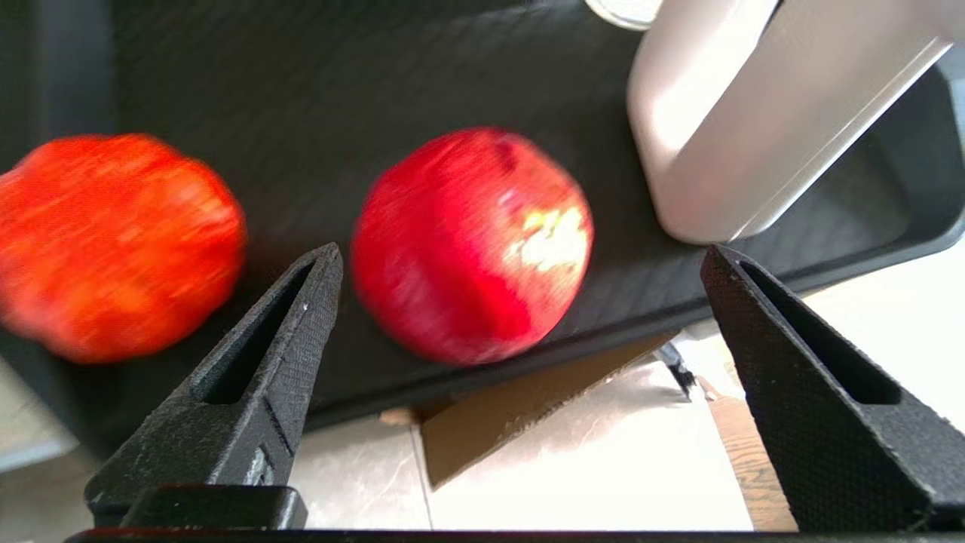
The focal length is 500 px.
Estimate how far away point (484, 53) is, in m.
0.26
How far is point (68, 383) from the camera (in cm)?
19.0
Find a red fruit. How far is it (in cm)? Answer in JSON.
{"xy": [473, 238], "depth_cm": 14.6}
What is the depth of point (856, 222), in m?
0.22
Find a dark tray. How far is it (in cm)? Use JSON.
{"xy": [296, 91], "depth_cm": 25.5}
